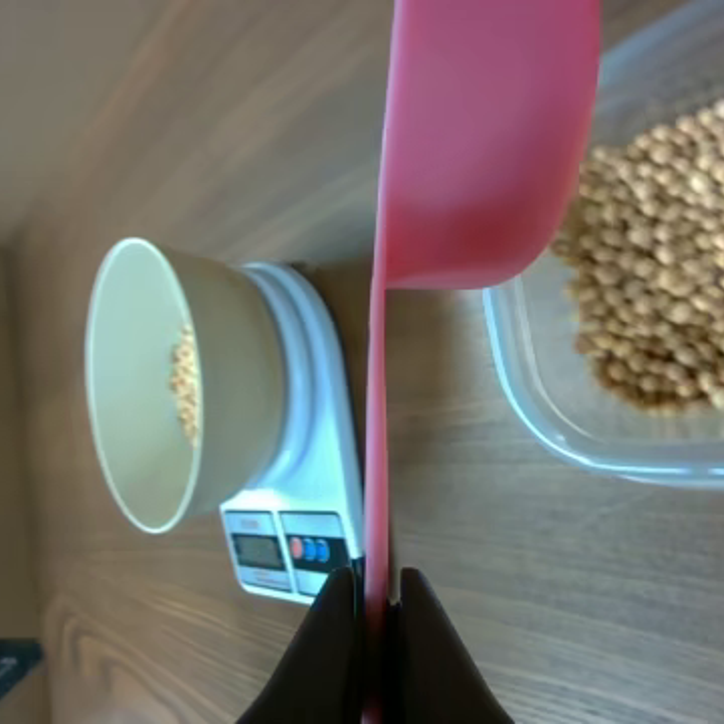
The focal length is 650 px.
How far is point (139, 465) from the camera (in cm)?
42.6
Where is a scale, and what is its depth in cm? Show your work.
Pixel: (294, 513)
Opposite edges: (291, 268), (291, 600)
Size in pixels = 600 - 268 = 332 px
Physical size ≈ 21.3 cm
Depth = focal length * physical size / size in pixels = 650 * 21.3 / 332 = 41.7 cm
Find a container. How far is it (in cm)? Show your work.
Pixel: (206, 465)
Opposite edges: (185, 254), (185, 515)
Size in pixels = 515 - 254 = 261 px
Physical size ≈ 13.4 cm
Depth = focal length * physical size / size in pixels = 650 * 13.4 / 261 = 33.4 cm
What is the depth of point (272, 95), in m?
0.44
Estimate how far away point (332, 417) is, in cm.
36.9
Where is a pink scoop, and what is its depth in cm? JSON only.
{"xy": [495, 59], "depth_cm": 9.7}
